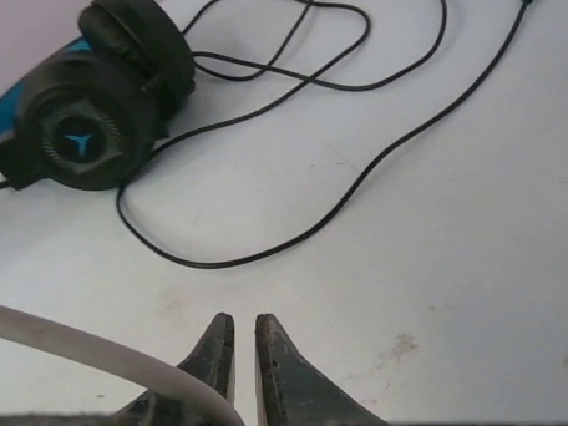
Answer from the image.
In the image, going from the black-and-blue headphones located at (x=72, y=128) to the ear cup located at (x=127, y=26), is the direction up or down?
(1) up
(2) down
1

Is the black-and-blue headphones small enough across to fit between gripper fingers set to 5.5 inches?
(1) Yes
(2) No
1

